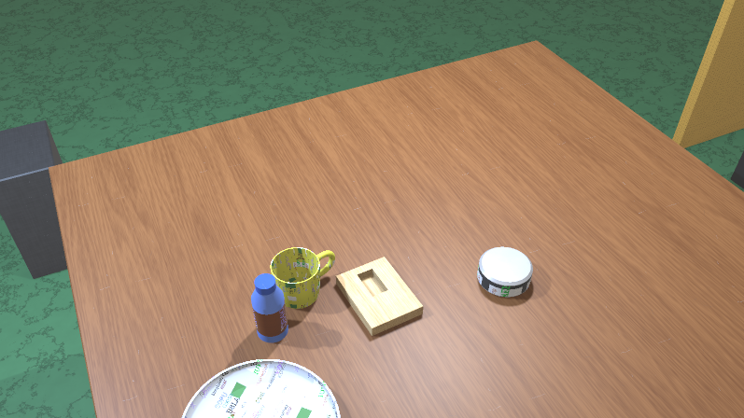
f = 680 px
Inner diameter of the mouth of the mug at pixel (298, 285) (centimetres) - 7.3 cm
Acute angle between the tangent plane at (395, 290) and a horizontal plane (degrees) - 0 deg
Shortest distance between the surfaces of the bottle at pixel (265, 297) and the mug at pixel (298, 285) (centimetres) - 2.1 cm
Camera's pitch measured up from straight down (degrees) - 48 deg
